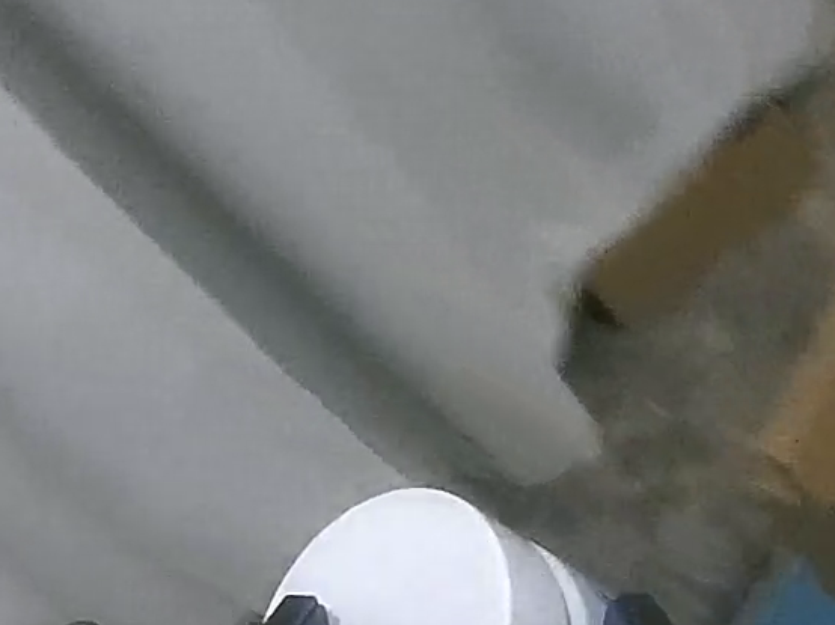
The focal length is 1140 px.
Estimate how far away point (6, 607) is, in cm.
104.9
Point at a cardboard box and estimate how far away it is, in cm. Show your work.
Pixel: (763, 164)
Edges: (600, 308), (807, 132)
Apparent size = sqrt((807 - 600)^2 + (308 - 132)^2) = 272 px
True size: about 31.8 cm
Depth = focal length * true size / apparent size = 1140 * 31.8 / 272 = 133.3 cm
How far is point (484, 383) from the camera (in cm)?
116.6
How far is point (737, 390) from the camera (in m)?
1.138
